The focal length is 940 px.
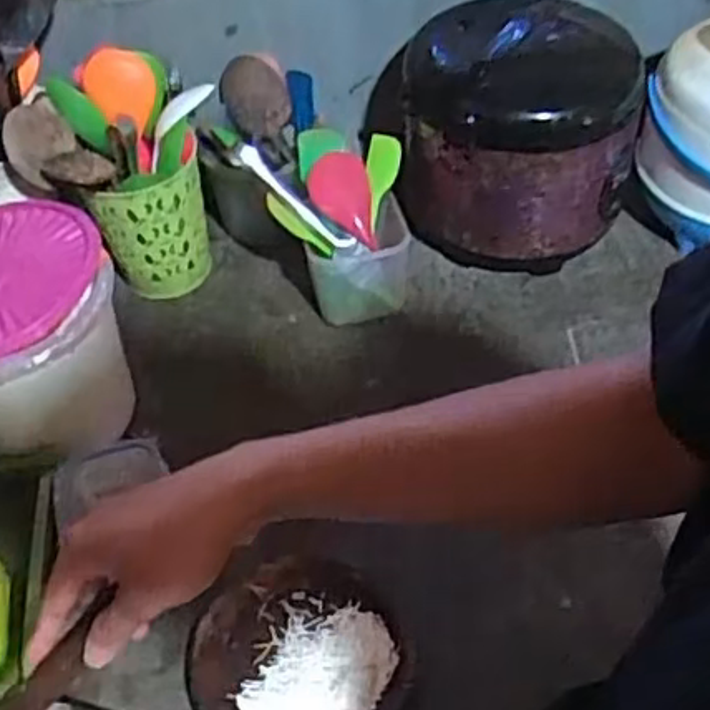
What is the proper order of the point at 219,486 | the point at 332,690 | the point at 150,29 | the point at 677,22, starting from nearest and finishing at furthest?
the point at 219,486, the point at 332,690, the point at 150,29, the point at 677,22

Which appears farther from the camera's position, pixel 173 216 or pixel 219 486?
pixel 173 216

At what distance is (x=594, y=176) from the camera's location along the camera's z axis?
101.8 centimetres

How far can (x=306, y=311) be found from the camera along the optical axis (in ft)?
3.613

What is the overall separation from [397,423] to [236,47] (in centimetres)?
76.0

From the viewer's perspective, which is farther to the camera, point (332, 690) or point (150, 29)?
point (150, 29)

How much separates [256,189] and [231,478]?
626 millimetres

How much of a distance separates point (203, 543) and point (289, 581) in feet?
1.328

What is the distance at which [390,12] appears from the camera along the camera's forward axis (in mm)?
1123

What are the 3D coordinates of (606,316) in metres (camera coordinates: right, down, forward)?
(0.282, -0.044, 1.058)

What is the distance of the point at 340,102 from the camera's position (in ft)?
3.914

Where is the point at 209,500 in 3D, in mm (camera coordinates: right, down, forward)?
(-72, 72, 467)

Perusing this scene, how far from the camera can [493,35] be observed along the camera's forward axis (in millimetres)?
1015

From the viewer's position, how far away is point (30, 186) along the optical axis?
0.964 metres

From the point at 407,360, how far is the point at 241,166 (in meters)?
0.279

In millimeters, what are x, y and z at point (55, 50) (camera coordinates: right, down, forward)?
(-347, -353, 1088)

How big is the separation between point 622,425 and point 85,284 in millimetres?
569

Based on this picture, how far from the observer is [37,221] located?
0.926 meters

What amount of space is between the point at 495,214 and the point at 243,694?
22.06 inches

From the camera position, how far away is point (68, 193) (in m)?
0.978

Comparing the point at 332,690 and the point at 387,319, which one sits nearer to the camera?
the point at 332,690

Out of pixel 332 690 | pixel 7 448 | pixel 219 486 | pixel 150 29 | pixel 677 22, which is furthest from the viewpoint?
pixel 677 22

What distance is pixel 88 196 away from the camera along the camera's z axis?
3.227 feet
